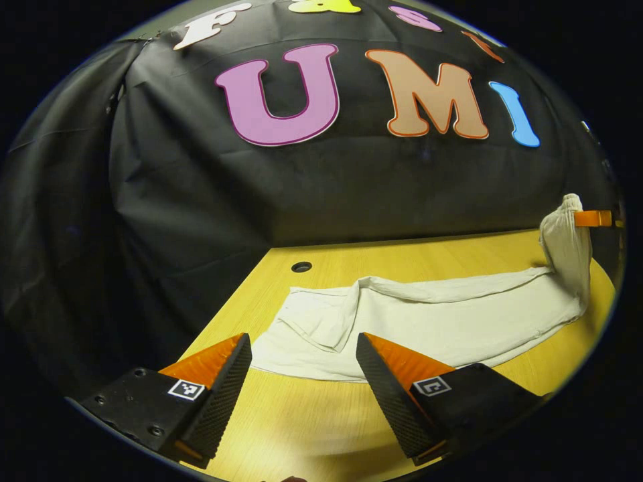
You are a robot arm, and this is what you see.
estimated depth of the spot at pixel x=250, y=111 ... 41.7 centimetres
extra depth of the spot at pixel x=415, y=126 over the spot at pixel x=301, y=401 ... 22.8 centimetres
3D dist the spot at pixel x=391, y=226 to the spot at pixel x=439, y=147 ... 28.0 centimetres
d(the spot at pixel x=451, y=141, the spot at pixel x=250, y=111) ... 50.9 centimetres
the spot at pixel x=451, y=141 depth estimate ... 41.6 centimetres
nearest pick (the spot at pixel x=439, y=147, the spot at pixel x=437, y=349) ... the spot at pixel x=437, y=349
